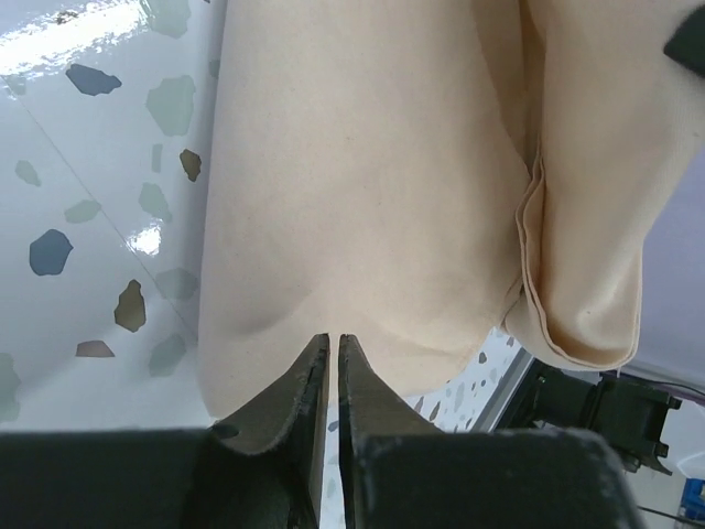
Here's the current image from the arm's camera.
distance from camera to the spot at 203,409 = 20 cm
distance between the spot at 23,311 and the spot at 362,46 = 17 cm
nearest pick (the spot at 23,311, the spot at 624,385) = The spot at 23,311
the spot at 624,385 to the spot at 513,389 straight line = 12 cm
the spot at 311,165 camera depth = 19 cm
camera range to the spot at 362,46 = 20 cm
